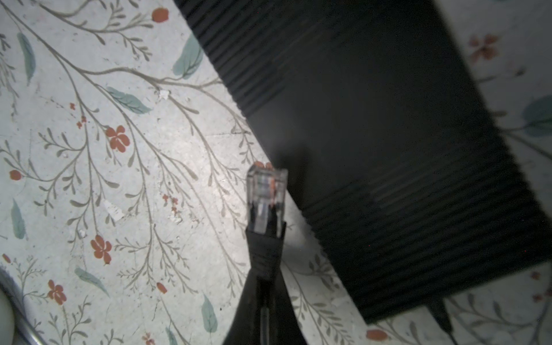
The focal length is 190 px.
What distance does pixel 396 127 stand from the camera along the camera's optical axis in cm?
6.2

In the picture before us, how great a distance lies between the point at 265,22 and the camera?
64 millimetres

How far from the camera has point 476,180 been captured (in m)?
0.060

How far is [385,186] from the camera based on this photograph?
6.5 cm

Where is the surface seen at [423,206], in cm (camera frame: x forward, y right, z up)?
(6.5, 5.3, -1.2)

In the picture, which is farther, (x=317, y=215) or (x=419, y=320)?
(x=419, y=320)

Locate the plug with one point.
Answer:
(266, 194)

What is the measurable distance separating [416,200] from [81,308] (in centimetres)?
22.4

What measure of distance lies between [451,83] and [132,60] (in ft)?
0.452

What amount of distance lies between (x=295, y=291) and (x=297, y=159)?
0.257 ft

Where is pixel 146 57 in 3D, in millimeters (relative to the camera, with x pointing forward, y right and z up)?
(102, -63, 55)

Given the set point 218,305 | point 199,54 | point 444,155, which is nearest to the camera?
point 444,155

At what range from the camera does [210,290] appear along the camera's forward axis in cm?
12.0

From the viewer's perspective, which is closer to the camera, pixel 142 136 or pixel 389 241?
pixel 389 241

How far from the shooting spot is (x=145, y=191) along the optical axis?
0.116 metres

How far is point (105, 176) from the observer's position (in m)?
0.120

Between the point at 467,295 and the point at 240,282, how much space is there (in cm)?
11.4

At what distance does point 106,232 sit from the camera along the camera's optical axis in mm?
128
